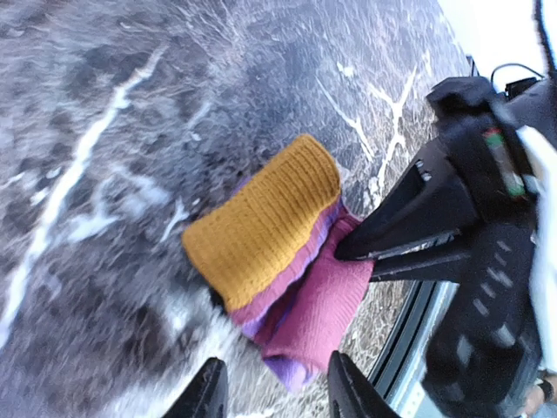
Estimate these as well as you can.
So how far away from us is the point at (x=241, y=72) in this picture in m? Approximately 0.143 m.
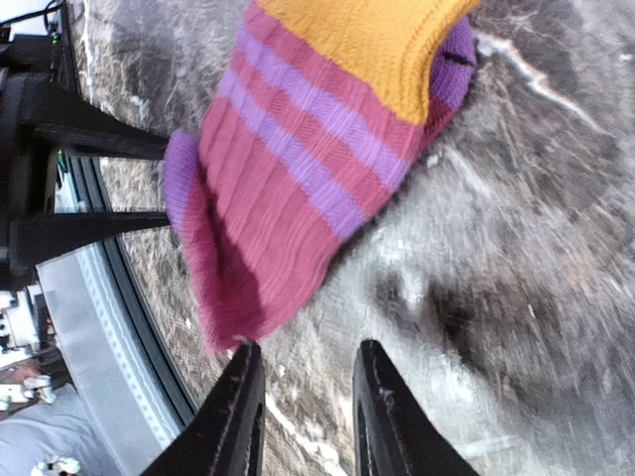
So how far away from us is the point at (x=161, y=17) in this picture in m? Approximately 0.157 m.
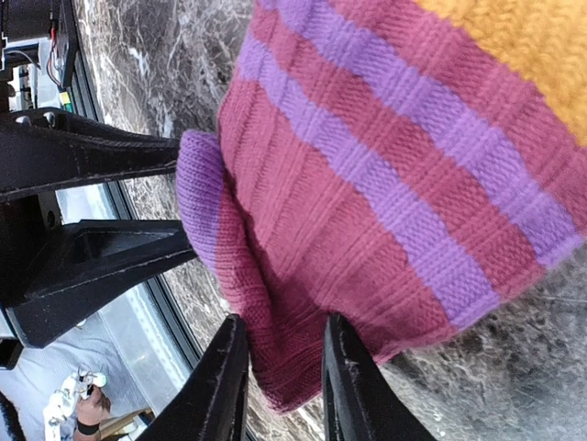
So how far away from us is the point at (x=336, y=153) in this picture in m? Approximately 0.064 m.
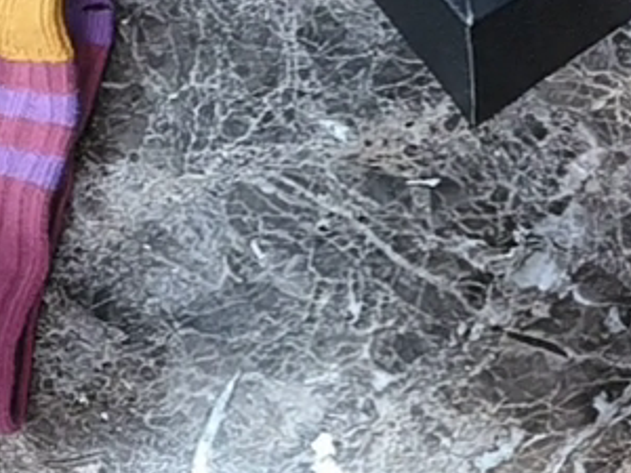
So how far away from us is the point at (x=501, y=455) in this picture in m? Approximately 0.183 m.
